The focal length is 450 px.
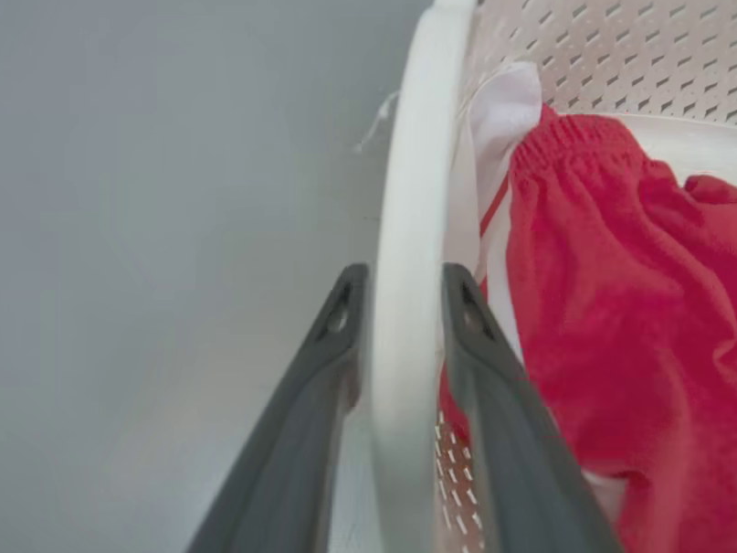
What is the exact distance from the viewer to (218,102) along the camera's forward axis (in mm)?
232

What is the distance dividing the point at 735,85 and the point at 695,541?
7.44 inches

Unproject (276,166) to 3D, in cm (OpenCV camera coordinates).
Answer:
(-4.8, -5.7, 23.2)

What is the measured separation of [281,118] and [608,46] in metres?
0.154

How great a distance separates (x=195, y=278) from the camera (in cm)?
23.3

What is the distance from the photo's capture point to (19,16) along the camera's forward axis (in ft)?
0.759

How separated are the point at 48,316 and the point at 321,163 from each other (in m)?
0.161

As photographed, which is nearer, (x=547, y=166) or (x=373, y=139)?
(x=547, y=166)

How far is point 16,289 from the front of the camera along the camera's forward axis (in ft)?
0.767

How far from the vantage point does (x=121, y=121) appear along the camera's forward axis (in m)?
0.232

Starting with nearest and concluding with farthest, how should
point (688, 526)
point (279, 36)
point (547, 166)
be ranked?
point (688, 526)
point (547, 166)
point (279, 36)

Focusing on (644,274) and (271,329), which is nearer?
(644,274)

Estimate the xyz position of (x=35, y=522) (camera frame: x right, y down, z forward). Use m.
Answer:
(-0.171, 0.126, 0.235)

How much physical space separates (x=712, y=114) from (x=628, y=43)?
0.078 metres

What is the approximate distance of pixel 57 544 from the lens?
0.235 metres

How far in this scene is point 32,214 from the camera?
0.765 ft

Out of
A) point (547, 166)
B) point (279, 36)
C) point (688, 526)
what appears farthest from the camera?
point (279, 36)

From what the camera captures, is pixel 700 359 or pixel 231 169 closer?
pixel 700 359

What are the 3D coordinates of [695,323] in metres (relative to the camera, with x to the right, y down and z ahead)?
(0.090, 0.013, 0.119)

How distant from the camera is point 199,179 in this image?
232 mm

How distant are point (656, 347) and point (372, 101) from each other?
177mm

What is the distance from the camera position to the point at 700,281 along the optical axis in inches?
4.76

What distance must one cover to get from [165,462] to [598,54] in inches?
10.73
